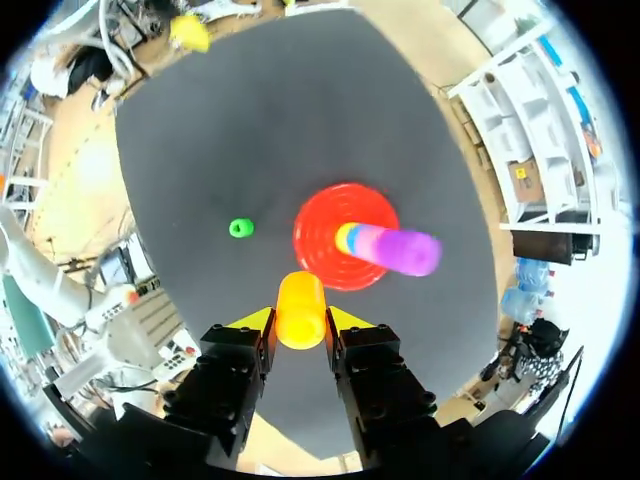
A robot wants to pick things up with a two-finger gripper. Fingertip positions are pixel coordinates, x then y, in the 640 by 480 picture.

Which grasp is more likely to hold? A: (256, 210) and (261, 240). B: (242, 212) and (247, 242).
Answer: B

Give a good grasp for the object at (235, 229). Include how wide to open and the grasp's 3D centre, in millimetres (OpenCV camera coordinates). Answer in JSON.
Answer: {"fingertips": [[241, 212], [245, 242]], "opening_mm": 45, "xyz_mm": [-96, -9, 307]}

